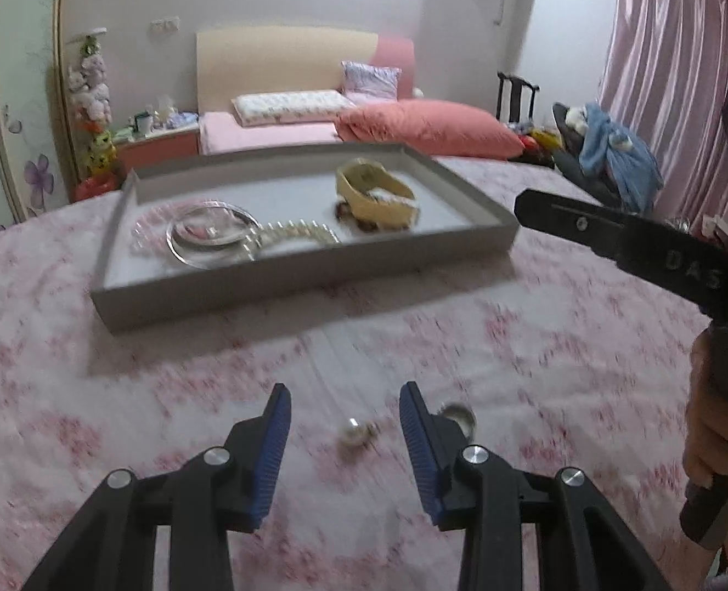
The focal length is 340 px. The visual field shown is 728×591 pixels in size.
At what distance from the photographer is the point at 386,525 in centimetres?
11.5

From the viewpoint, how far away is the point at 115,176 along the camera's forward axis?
1436 mm

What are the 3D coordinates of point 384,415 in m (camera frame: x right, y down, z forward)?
(0.010, 0.058, 0.156)

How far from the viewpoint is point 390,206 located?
0.863 feet

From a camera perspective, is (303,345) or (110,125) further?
(110,125)

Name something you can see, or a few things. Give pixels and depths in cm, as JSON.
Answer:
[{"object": "dark chair", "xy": [515, 96], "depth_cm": 209.9}]

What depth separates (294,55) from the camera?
166.6 centimetres

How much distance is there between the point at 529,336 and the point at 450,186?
19.6 centimetres

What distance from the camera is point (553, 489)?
61 millimetres

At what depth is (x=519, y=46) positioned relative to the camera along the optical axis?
2.200 meters

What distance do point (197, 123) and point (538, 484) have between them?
78.56 inches

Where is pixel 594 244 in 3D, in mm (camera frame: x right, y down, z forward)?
(91, -21, 109)

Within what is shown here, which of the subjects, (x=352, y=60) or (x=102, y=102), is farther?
(x=352, y=60)

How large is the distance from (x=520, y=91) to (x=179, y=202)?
9.060 feet

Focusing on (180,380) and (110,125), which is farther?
(110,125)

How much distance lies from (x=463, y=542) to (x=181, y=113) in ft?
7.202

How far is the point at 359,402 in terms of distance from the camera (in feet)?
0.525

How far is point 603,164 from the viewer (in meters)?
1.450
